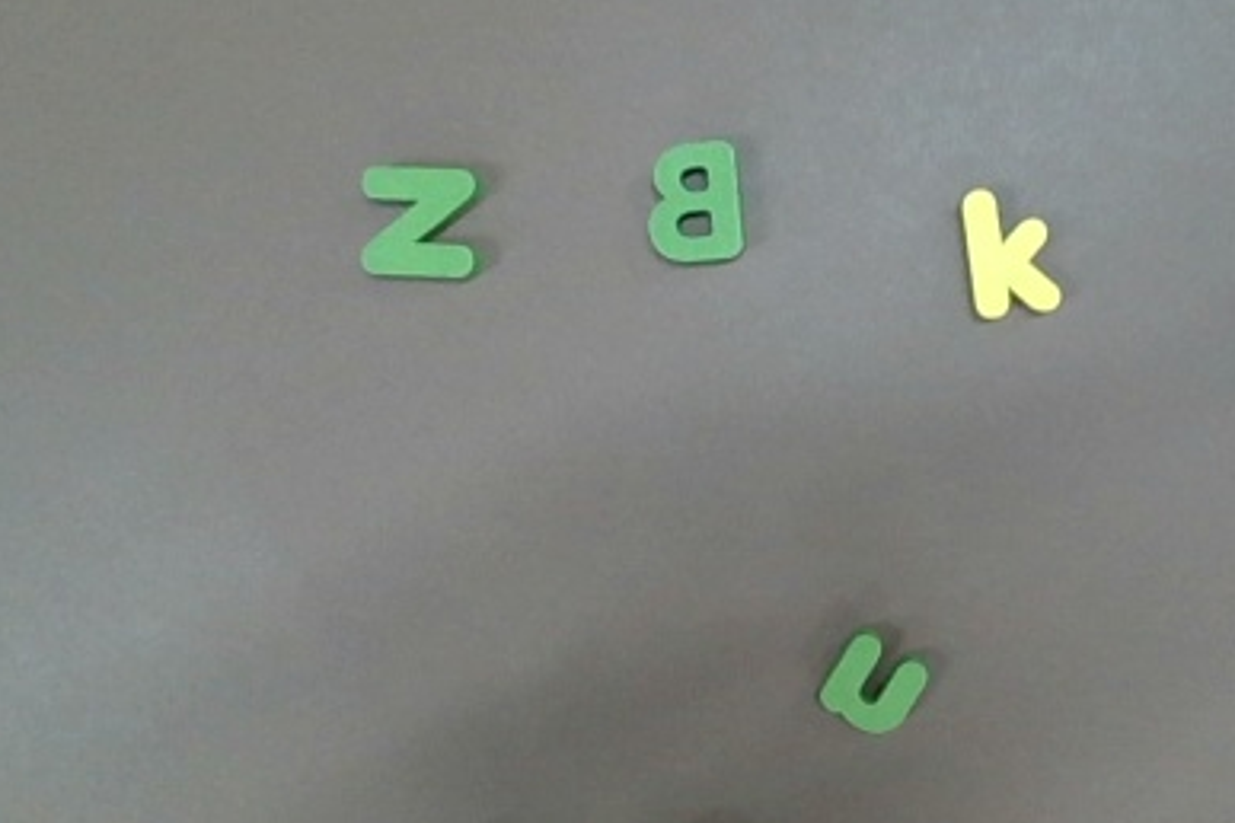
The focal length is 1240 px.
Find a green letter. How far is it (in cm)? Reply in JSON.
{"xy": [710, 161], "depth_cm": 32.6}
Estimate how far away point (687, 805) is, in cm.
35.1
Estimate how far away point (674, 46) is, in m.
0.330
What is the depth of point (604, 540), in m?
0.345
